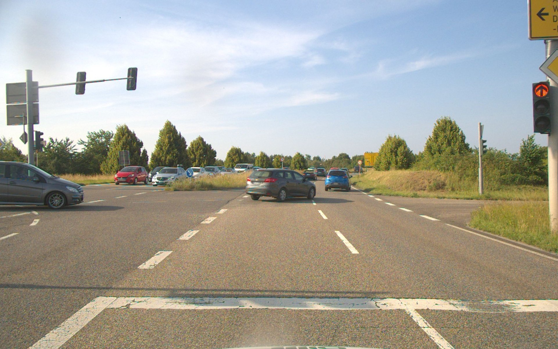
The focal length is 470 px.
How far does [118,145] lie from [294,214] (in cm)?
5843

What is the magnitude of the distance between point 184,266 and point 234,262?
32.1 inches

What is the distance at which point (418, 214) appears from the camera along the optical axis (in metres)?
16.7

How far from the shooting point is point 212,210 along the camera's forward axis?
55.4 feet

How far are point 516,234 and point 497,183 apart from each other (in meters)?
21.1

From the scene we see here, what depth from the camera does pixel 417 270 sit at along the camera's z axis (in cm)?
735

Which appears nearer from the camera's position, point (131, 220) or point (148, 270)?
point (148, 270)

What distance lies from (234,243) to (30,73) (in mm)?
27280

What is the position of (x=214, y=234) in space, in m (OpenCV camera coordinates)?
(-1.50, 1.34, 11.01)

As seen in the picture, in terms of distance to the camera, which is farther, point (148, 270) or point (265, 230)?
point (265, 230)

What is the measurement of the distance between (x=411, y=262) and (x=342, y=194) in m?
21.3

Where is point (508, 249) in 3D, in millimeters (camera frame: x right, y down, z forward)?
(4732, 1463, 9653)

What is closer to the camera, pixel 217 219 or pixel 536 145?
pixel 217 219

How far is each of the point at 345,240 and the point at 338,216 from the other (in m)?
5.17

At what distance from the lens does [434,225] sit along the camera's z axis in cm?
1356

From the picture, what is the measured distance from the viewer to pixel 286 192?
2217 cm

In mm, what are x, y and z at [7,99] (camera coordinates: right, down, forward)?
(-18122, -4732, 31521)

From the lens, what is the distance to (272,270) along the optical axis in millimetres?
7162

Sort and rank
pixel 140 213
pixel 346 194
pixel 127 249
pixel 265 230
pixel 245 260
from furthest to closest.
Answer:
1. pixel 346 194
2. pixel 140 213
3. pixel 265 230
4. pixel 127 249
5. pixel 245 260

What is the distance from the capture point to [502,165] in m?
32.2

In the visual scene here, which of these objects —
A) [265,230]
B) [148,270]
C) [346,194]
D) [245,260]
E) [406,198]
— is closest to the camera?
[148,270]

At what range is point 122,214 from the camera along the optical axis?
1548 cm

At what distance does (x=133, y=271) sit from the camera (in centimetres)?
704
